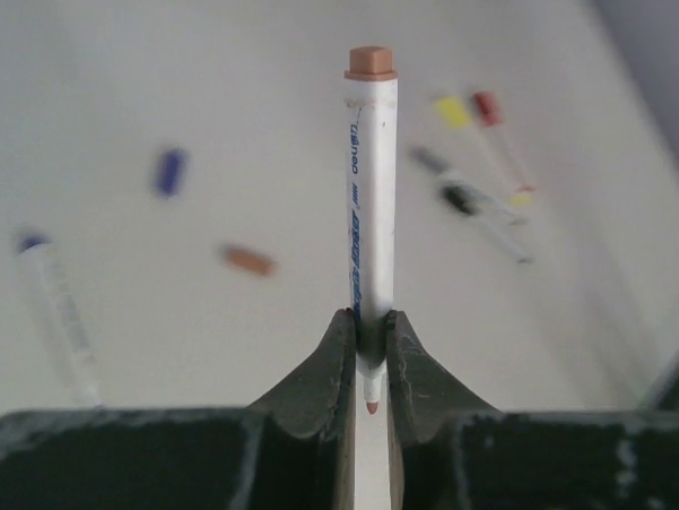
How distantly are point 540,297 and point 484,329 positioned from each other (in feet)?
0.249

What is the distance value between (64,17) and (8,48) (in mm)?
41

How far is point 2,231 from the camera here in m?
0.298

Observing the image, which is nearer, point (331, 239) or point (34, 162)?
point (34, 162)

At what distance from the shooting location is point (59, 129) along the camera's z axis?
0.320 meters

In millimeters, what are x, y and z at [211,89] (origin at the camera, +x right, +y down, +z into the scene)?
(-92, -120, 363)

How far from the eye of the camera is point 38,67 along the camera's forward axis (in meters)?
0.323

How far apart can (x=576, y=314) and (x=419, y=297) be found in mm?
181

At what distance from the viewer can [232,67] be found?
0.372 metres

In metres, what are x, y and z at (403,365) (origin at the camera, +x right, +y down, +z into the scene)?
(0.013, 0.022, 0.097)

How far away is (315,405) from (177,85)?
33.0cm

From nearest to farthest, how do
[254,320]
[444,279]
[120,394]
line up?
1. [120,394]
2. [254,320]
3. [444,279]

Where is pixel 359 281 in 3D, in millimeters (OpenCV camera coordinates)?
(6, 7, 130)

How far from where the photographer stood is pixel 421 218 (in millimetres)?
411

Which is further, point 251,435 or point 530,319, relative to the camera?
point 530,319

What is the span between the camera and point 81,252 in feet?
1.019

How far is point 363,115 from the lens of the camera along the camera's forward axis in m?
0.113

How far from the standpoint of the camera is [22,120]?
313 mm

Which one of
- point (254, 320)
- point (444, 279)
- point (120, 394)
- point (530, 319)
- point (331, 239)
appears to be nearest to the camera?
point (120, 394)

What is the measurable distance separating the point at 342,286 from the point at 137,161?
0.166 meters

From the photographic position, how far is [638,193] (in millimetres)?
533

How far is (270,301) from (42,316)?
136 mm

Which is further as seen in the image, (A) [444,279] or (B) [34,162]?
(A) [444,279]
